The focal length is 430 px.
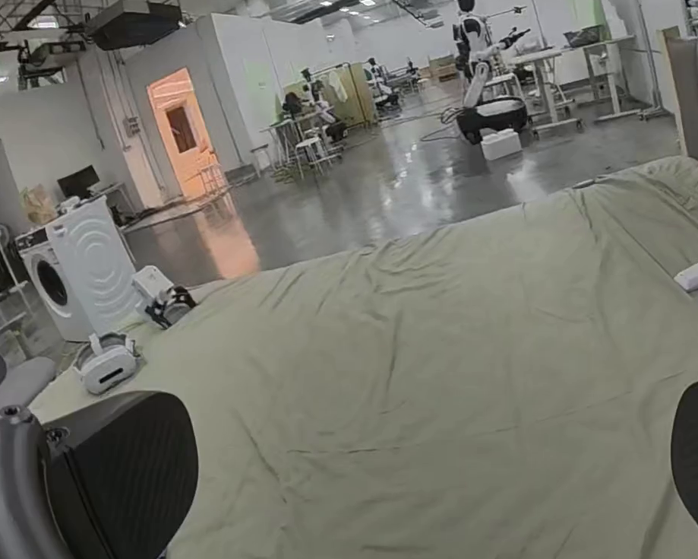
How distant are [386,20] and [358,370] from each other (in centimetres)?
734.5

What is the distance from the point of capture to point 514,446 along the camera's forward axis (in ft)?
1.687

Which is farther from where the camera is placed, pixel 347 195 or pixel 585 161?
pixel 347 195

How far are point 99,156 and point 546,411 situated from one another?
8566 millimetres

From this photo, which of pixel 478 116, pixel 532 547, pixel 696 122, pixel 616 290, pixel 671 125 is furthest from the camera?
pixel 478 116

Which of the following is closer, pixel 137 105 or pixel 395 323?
pixel 395 323

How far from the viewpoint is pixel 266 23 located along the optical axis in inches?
266.50

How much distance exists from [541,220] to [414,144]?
4.526 meters

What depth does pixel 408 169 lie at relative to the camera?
4223 millimetres

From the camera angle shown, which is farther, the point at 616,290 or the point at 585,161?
the point at 585,161

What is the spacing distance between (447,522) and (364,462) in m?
0.164

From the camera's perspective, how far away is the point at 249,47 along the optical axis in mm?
6824

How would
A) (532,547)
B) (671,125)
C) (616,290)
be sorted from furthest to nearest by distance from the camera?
(671,125), (616,290), (532,547)

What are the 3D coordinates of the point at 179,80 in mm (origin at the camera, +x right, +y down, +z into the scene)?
(-3205, -3343, 6926)

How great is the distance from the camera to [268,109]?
7182mm

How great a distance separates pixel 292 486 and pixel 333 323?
1.448 feet

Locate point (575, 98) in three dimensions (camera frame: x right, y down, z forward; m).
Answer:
(2.607, -2.043, 4.200)

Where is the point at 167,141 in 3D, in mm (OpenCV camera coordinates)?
(-3408, -2302, 7295)

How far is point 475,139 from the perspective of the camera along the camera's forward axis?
3945 mm

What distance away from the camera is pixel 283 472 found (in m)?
0.630

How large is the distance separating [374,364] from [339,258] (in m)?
0.572

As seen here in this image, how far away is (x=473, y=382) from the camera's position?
25.68 inches

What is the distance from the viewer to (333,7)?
6529 millimetres
